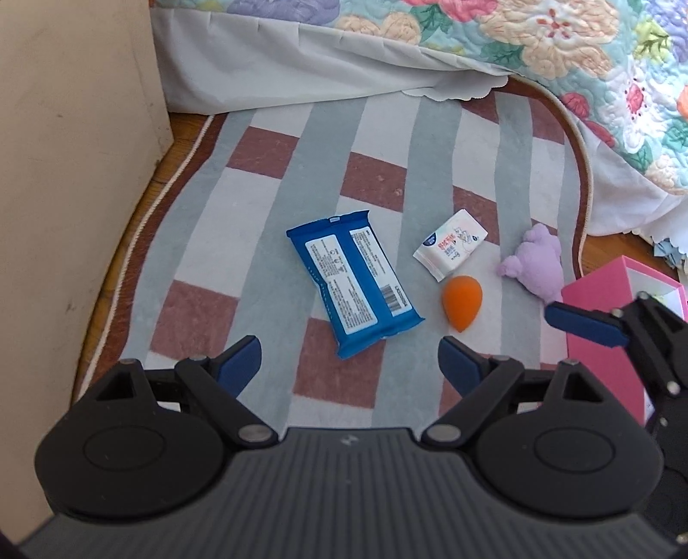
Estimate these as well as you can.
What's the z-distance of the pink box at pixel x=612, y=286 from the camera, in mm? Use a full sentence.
Seen from the camera, the pink box at pixel x=612, y=286 lies at a depth of 271 mm.
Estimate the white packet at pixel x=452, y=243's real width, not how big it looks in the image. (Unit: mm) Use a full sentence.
In reality, the white packet at pixel x=452, y=243 is 42 mm wide.
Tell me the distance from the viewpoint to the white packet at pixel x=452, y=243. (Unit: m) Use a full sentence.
The camera sees the white packet at pixel x=452, y=243 at a depth of 0.319 m.
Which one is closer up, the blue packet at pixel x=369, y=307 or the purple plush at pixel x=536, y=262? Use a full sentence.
In the comparison between the blue packet at pixel x=369, y=307 and the purple plush at pixel x=536, y=262, the closer to the camera is the blue packet.
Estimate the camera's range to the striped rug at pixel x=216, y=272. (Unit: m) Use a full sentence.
The distance from the camera to the striped rug at pixel x=216, y=272 is 0.273 m.
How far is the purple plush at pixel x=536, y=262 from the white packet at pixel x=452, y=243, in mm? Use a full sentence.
From the purple plush at pixel x=536, y=262 to the white packet at pixel x=452, y=243 it is 110 mm.
